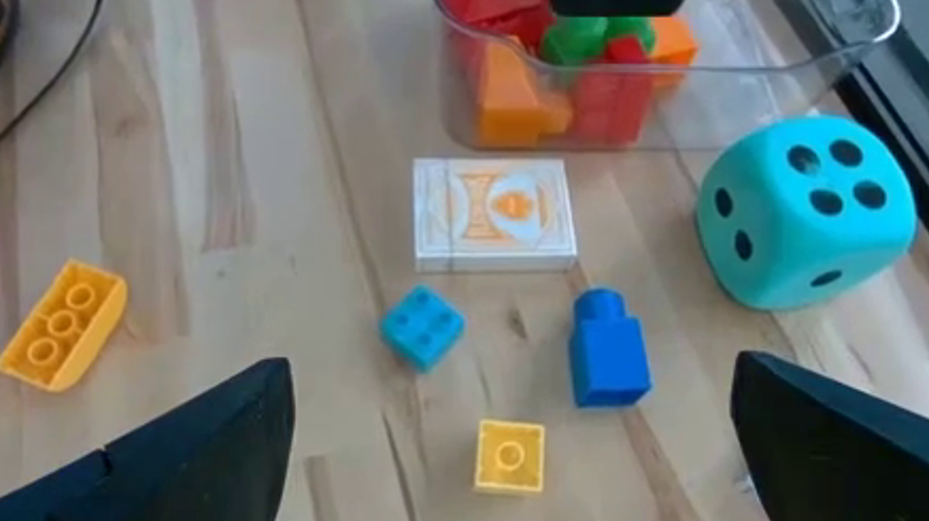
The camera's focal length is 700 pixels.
Which vertical edge of the picture, right or left, is furthest from the teal die located at column 804, row 213? Answer: left
A horizontal scan of the image sees the small green plastic block located at column 575, row 37 before the yellow plastic block located at column 58, row 341. At which edge, right or left, does the scan finish? Answer: left
Pushing a blind up over this picture from the bottom, which disappears first: the small green plastic block located at column 575, row 37 or the yellow plastic block located at column 58, row 341? Answer: the yellow plastic block
Listing the small green plastic block located at column 575, row 37 and the teal die located at column 804, row 213 by position from left to right, someone accidentally reversed the order. Which ended up last, the teal die located at column 804, row 213 or the small green plastic block located at column 575, row 37? Answer: the small green plastic block
Scanning the camera image from right to left, does the yellow plastic block located at column 58, row 341 show up later than the gripper? Answer: yes
